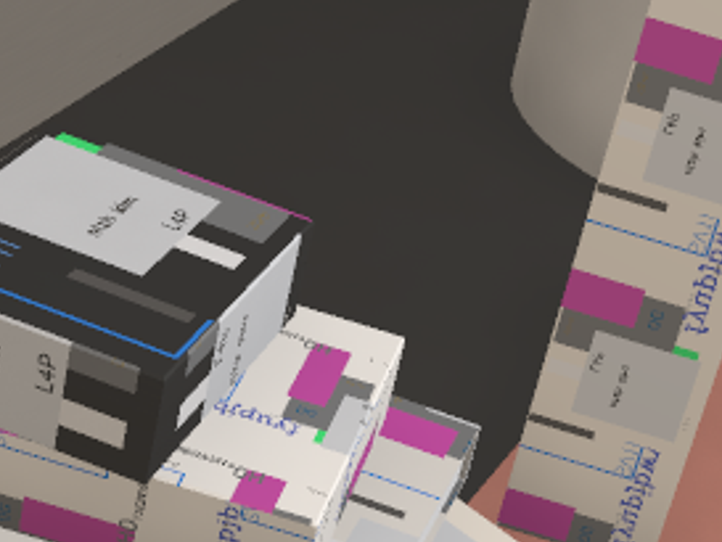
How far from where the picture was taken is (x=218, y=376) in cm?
54.2

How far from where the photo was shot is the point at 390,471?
1.946 ft

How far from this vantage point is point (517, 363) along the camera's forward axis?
2.511 feet

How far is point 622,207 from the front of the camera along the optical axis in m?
0.610

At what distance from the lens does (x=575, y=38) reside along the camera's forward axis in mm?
896

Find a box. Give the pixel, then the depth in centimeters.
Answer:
[80,300], 52.1 centimeters

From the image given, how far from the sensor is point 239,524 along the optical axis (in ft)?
1.712

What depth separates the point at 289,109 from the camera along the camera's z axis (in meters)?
0.903

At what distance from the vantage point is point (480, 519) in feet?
2.118
